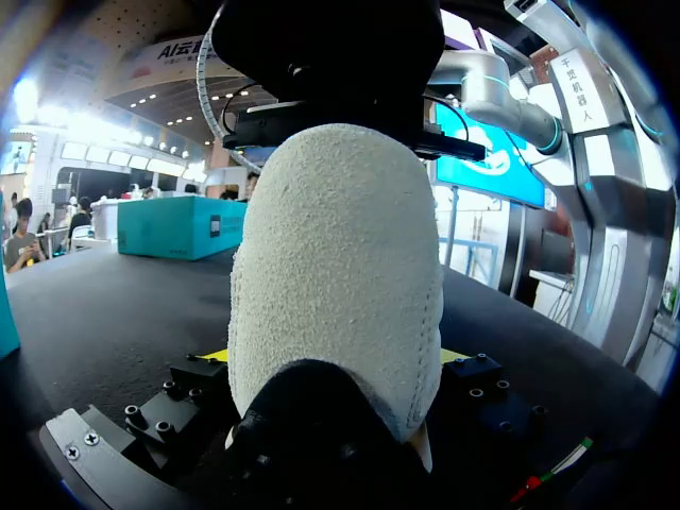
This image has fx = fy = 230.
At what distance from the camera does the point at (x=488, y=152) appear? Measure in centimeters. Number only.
125.9
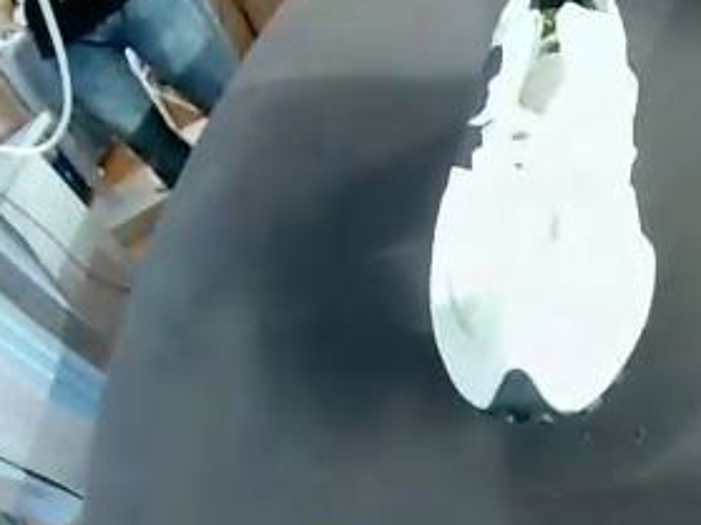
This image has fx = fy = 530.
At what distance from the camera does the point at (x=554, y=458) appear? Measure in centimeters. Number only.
21.2
